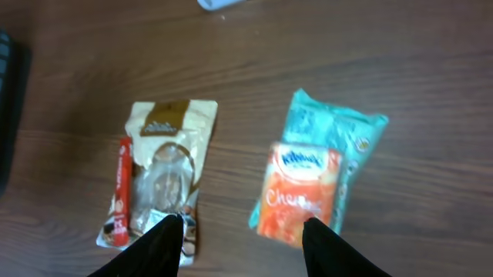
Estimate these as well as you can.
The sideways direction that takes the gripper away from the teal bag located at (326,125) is left.
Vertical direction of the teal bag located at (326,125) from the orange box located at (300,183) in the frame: up
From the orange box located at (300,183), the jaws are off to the left as seen in the photo.
